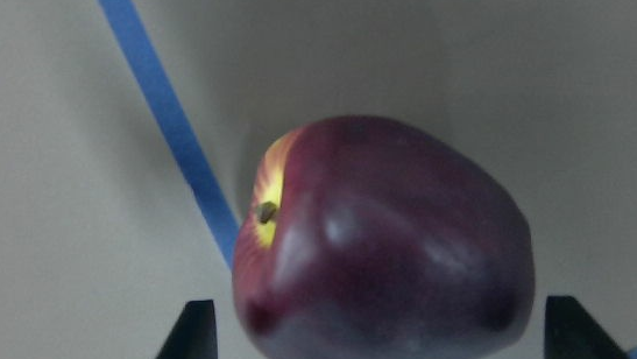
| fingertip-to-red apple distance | 0.04 meters |
